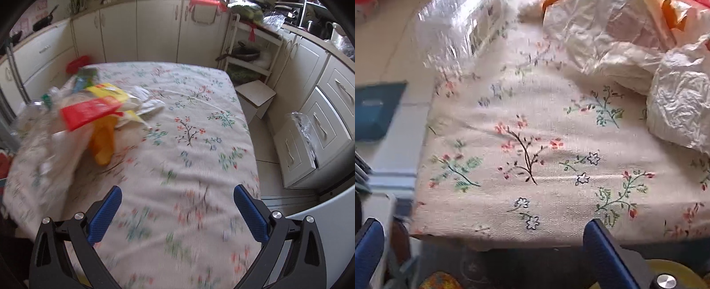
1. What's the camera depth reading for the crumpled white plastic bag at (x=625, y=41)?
23.6 centimeters
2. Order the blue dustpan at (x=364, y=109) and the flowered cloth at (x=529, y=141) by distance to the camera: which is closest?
The flowered cloth
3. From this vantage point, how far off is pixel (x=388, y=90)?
83.2 centimeters
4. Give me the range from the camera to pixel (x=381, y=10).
115.5 centimeters
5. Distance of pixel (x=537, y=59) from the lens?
26.5 centimeters
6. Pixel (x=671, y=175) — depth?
19.3 centimeters
